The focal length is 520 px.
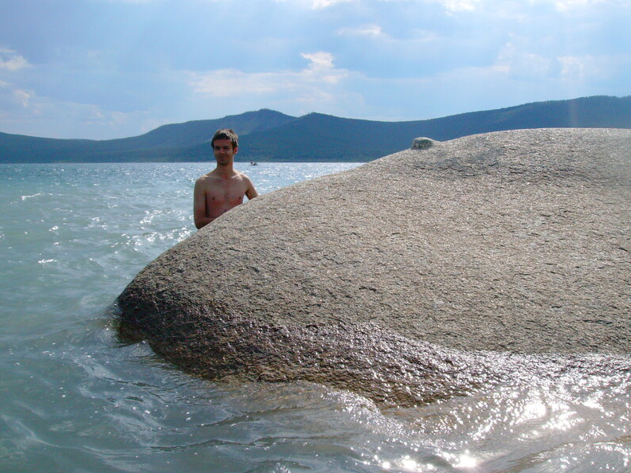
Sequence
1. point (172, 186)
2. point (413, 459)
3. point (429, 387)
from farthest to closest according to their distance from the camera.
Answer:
point (172, 186) > point (429, 387) > point (413, 459)

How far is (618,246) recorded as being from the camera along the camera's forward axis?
289 cm

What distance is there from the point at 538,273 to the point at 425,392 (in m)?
0.98

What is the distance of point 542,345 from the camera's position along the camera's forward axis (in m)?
2.30

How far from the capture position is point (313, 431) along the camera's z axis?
199 cm

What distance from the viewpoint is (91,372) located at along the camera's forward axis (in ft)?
8.76

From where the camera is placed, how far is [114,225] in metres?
8.89

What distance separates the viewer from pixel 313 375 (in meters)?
2.29

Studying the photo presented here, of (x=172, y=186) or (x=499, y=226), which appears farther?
(x=172, y=186)

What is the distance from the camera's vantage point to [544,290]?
256 cm

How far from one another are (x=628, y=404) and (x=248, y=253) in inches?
76.3

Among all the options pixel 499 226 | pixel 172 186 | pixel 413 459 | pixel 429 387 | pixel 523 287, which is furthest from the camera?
pixel 172 186

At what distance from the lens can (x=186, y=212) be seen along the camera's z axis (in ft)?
37.3

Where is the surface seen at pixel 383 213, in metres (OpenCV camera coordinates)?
(0.43, -0.14, 3.30)

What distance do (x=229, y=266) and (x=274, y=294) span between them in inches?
15.0

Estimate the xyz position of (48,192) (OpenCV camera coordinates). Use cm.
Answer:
(-912, -151, 1794)

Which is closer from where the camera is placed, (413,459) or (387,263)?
(413,459)

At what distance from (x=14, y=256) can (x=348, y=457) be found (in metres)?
5.63

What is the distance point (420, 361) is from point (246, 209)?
1766mm

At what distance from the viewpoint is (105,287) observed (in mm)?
4846

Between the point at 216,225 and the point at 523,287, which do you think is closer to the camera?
the point at 523,287

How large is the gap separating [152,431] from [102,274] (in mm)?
3657

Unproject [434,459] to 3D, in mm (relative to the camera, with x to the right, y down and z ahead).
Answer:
(405, 760, 1779)
